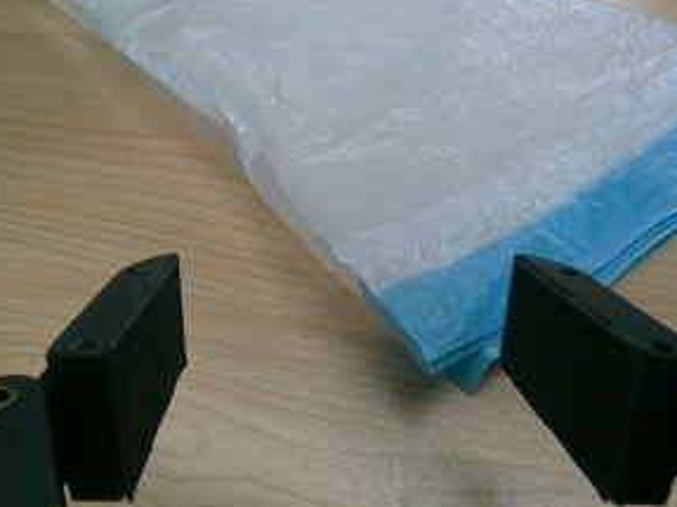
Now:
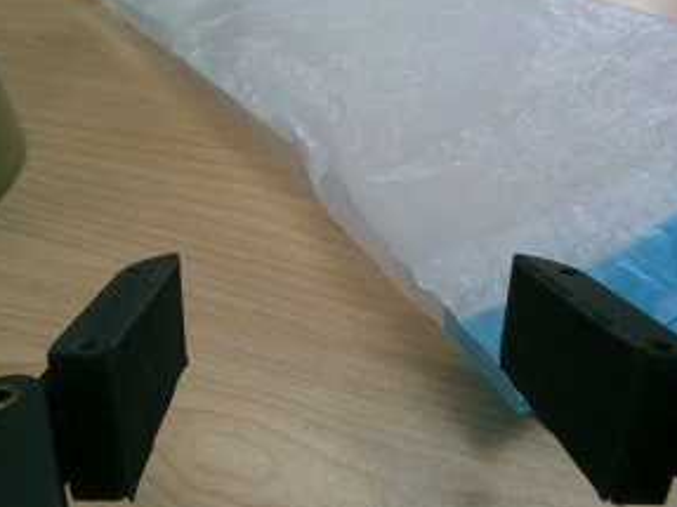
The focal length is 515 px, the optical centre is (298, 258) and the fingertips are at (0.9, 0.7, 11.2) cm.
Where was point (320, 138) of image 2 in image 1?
[252, 123]
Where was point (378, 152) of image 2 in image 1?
[312, 134]
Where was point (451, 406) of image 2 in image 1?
[373, 374]
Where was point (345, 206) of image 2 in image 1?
[272, 187]
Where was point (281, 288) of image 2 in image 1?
[216, 271]
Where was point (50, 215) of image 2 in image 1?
out of view
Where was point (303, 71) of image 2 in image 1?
[240, 59]
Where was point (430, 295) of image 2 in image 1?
[348, 269]
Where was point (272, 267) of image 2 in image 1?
[207, 251]
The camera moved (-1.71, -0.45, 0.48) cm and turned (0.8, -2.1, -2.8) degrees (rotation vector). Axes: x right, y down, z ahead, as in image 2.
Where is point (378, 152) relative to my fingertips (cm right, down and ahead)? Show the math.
In image 1: (312, 134)
Lens distortion: small
With the camera's turn undone = (312, 134) rotated by (-0.8, 2.1, 2.8) degrees = (337, 143)
Shift in x = 337 − 378 = -41 px
Pixels from centre = 337 − 298 = 39 px
Depth = (focal length × move right − pixels from centre × move ahead) ÷ shift = (515 × (-1.71) − 39 × 0.48) ÷ (-41) = (-880.65 − 18.72) ÷ (-41) = -899.37 ÷ (-41) = 21.9 cm
Right of the camera = (x − centre x) × depth ÷ focal length = (378 − 298) × 21.9 ÷ 515 = 3.4 cm
Down from the camera = (y − centre y) × depth ÷ focal length = (152 − 258) × 21.9 ÷ 515 = -4.5 cm
From the fingertips = (right, down, depth) − fingertips = (3.4, -4.5, 21.9) − (0.9, 0.7, 11.2) = (2.5, -5.2, 10.7) cm
If I closed now, would that point be between the fingertips? no
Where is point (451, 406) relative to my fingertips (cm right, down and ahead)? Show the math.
In image 1: (373, 374)
Lens distortion: small
With the camera's turn undone = (373, 374) rotated by (-0.8, 2.1, 2.8) degrees = (387, 386)
Shift in x = 387 − 451 = -64 px
Pixels from centre = 387 − 298 = 89 px
Depth = (focal length × move right − pixels from centre × move ahead) ÷ shift = (515 × (-1.71) − 89 × 0.48) ÷ (-64) = (-880.65 − 42.72) ÷ (-64) = -923.37 ÷ (-64) = 14.4 cm
Right of the camera = (x − centre x) × depth ÷ focal length = (451 − 298) × 14.4 ÷ 515 = 4.3 cm
Down from the camera = (y − centre y) × depth ÷ focal length = (406 − 258) × 14.4 ÷ 515 = 4.1 cm
From the fingertips = (right, down, depth) − fingertips = (4.3, 4.1, 14.4) − (0.9, 0.7, 11.2) = (3.4, 3.4, 3.2) cm
If I closed now, would that point be between the fingertips? no
